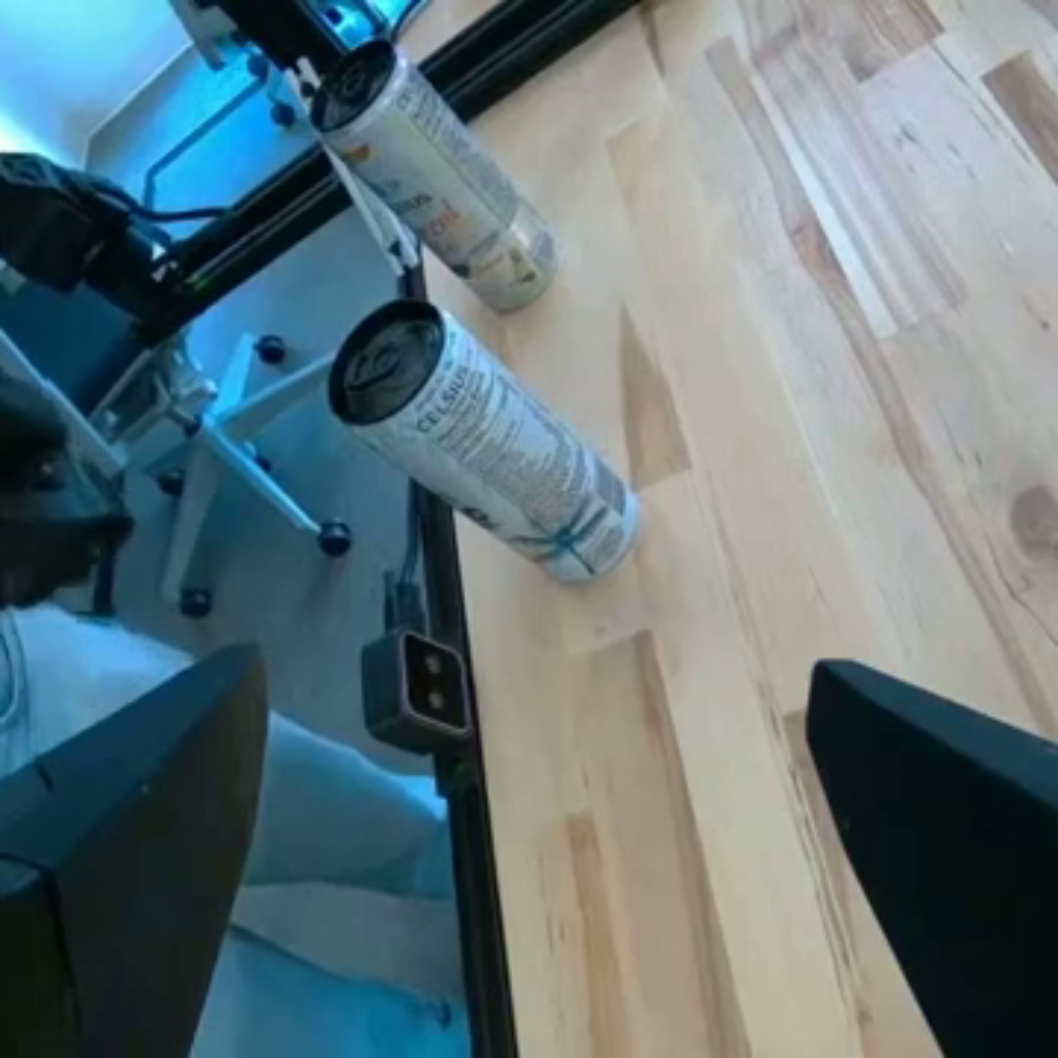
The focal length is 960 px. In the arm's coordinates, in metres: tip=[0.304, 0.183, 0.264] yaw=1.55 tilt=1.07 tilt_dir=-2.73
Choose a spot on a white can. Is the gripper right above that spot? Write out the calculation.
White can: pixel (430, 398)
Going straight down, the gripper lands at: (1038, 972)
Gap right in the image ≈ -0.119 m
Gap up in the image ≈ 0.182 m
Image right, in the arm's axes = (cos(yaw), sin(yaw)) = (cos(1.55), sin(1.55)) = (0.021, 1.000)
Image up, in the arm's axes = (-sin(yaw), cos(yaw)) = (-1.000, 0.021)
Move = gap right * image right + gap up * image up = -0.119 * (0.021, 1.000) + 0.182 * (-1.000, 0.021) = (-0.184, -0.115) m
Target = tip + move = (0.304, 0.183) + (-0.184, -0.115) = (0.120, 0.068) m
Length of the move = sqrt((-0.184)^2 + (-0.115)^2) = 0.217 m
Lined up (within 0.02 m)? 0.217 >= 0.02, so no
